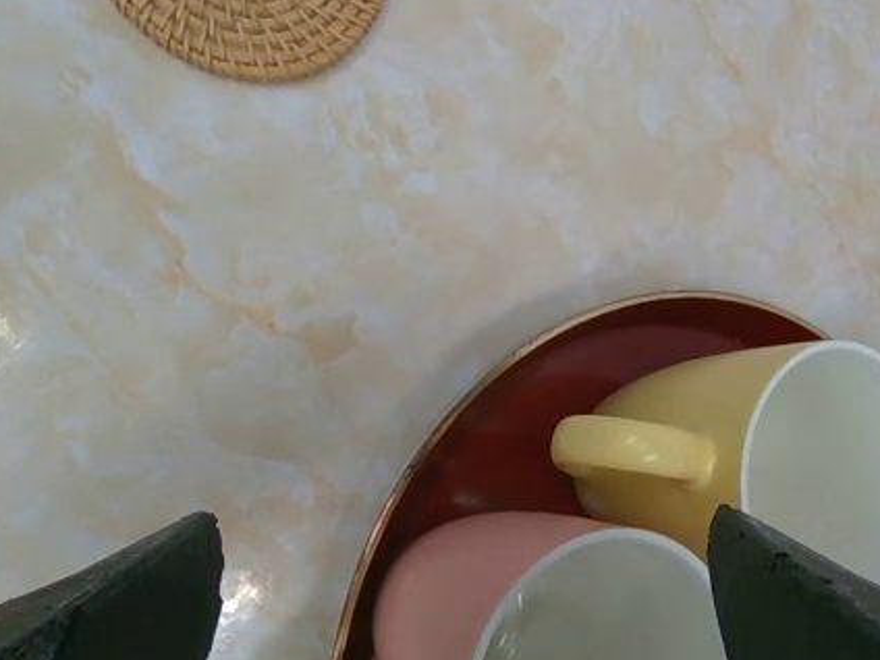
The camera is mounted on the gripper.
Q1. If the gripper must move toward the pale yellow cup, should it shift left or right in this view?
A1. Right.

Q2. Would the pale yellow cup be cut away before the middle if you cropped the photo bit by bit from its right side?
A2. Yes.

